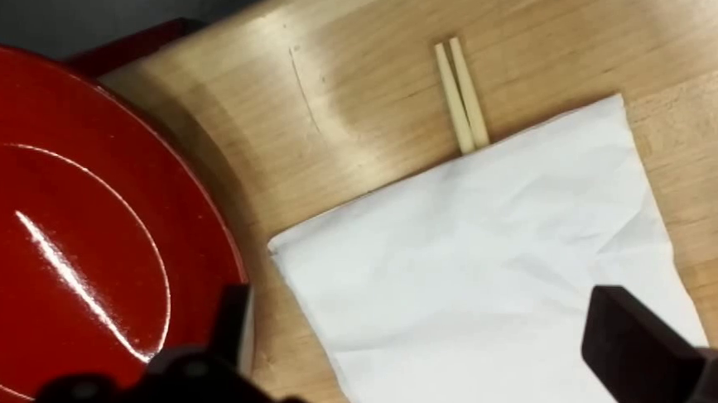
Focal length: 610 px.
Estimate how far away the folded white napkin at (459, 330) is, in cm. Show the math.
Actual size ~ 16.8 cm
Edge pixels: (338, 380), (671, 245)
Apparent size = sqrt((671 - 338)**2 + (380 - 245)**2) = 359 px
Depth = focal length * actual size / apparent size = 610 * 16.8 / 359 = 28.5 cm
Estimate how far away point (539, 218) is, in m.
0.267
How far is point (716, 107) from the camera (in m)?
0.242
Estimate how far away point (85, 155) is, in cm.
30.4
